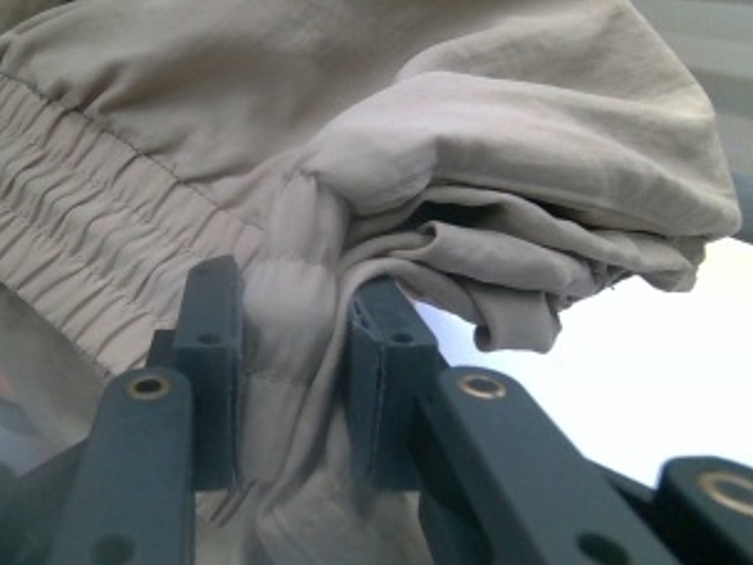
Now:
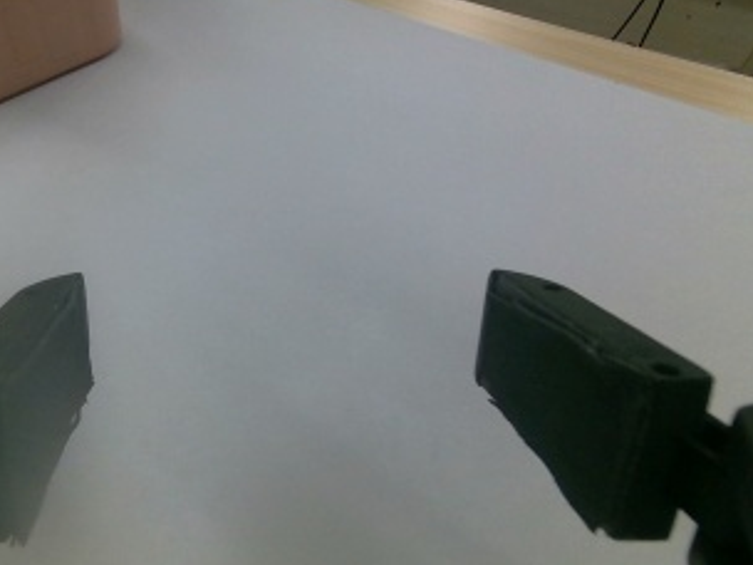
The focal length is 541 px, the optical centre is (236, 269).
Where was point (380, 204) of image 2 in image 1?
out of view
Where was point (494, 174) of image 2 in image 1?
out of view
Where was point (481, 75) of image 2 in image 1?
out of view
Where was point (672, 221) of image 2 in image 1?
out of view
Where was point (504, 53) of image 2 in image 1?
out of view
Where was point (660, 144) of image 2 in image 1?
out of view
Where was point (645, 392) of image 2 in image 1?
on the gripper
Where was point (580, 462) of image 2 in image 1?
on the gripper
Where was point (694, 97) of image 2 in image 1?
out of view
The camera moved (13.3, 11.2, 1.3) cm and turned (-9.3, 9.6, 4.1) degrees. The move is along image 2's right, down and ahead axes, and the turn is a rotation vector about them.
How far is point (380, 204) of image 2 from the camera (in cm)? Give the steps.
Same point in image 1: out of view, so can't triangulate
Estimated depth ≈ 24.1 cm
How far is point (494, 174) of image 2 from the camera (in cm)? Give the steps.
Same point in image 1: out of view, so can't triangulate
Estimated depth ≈ 25.1 cm
